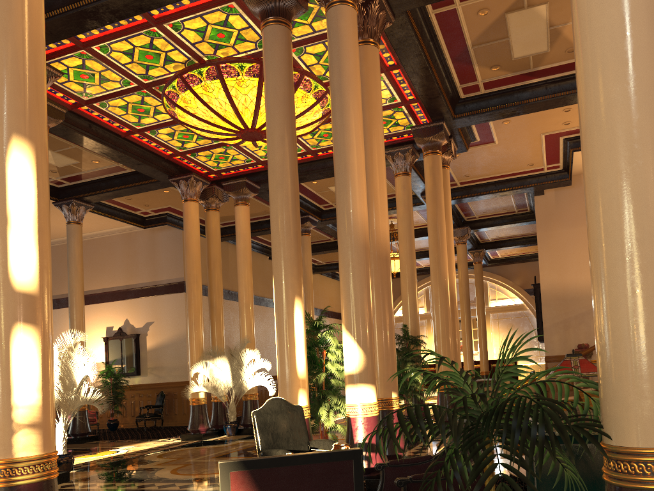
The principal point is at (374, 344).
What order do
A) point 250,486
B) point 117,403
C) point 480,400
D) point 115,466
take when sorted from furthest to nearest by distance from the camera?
point 117,403, point 115,466, point 250,486, point 480,400

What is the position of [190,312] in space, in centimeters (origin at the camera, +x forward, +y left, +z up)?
(1236, 403, 72)

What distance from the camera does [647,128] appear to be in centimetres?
199

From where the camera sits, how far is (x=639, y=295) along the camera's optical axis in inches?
78.1

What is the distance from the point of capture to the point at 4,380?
2.99 meters

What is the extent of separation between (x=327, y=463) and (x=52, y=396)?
1.79 metres

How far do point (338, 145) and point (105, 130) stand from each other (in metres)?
6.69

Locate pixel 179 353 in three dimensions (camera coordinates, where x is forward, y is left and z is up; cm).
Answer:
(1674, 575, -26)

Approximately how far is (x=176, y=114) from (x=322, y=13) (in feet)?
11.4

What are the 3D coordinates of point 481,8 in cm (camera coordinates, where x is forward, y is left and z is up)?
(776, -149, 469)

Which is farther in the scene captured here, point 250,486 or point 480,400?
point 250,486

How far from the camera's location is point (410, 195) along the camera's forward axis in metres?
11.8

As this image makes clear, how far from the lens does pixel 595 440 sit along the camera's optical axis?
81.8 inches

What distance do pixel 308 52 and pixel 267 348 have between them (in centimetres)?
1391

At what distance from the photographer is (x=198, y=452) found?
1007 centimetres

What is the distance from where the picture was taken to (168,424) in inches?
661

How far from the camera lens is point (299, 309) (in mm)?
6314

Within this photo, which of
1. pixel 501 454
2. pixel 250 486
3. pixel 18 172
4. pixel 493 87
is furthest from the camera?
pixel 493 87

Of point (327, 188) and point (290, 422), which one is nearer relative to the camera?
point (290, 422)

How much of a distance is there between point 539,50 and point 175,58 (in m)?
5.69

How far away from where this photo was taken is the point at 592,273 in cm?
216

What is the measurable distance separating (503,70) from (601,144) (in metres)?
8.44

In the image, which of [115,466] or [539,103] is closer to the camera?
[115,466]
